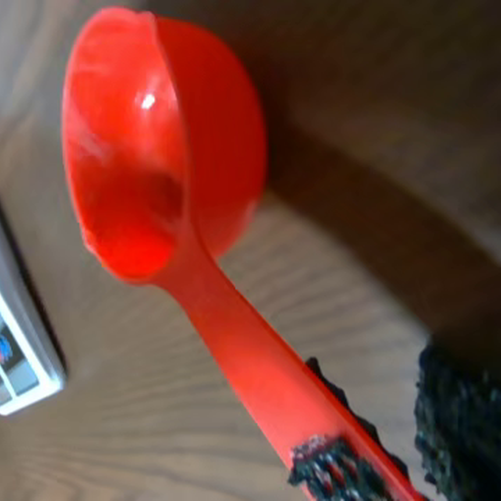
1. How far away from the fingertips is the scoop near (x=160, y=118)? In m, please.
0.072 m
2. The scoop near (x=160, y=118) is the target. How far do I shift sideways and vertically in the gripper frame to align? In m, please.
left: 0.007 m / up: 0.053 m
